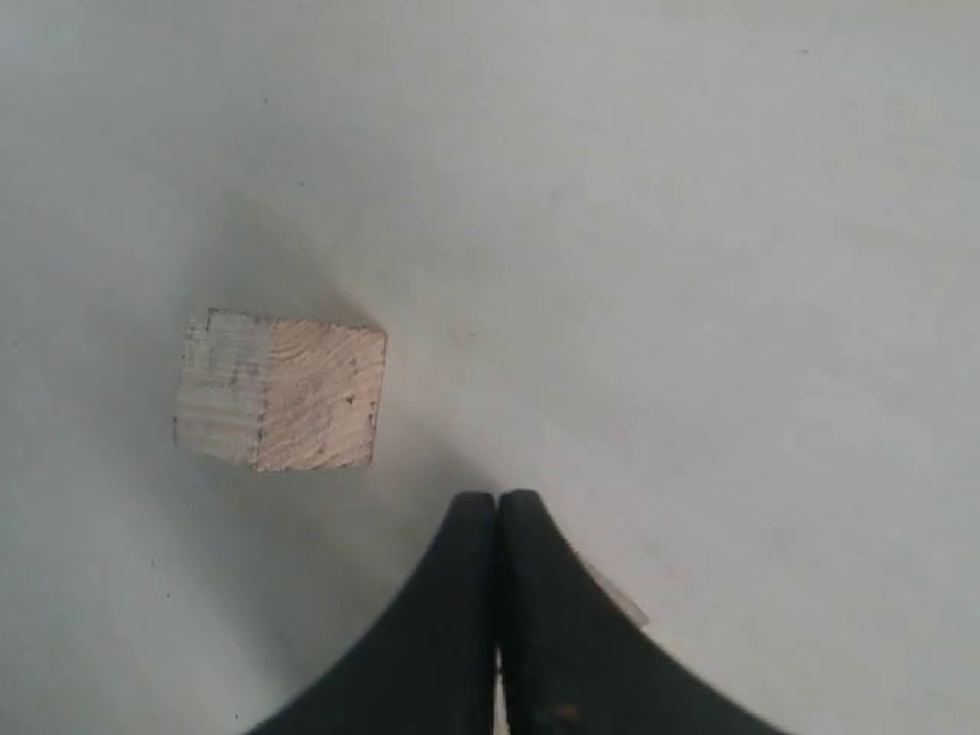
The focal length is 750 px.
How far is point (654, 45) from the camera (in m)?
0.221
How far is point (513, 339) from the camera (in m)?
0.242
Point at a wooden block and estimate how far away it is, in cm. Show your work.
Pixel: (277, 394)
Edges: (180, 381), (376, 407)
Size in pixels = sqrt((376 - 180)^2 + (407 - 381)^2) = 198 px
Actual size: about 6.9 cm
Distance from the camera = focal length * actual size / size in pixels = 750 * 6.9 / 198 = 26.1 cm
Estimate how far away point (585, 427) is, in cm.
22.2
